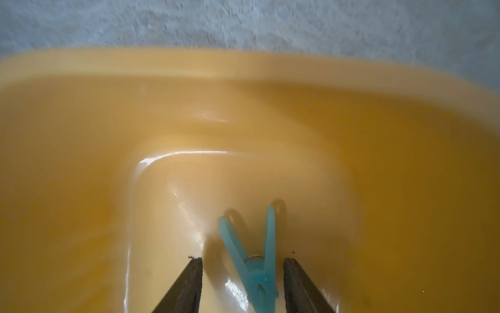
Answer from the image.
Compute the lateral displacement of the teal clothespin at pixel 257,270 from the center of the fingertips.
0.007 m right
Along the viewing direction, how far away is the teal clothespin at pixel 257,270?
Roughly 0.095 m
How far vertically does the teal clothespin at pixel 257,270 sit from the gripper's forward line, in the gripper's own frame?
0.002 m down
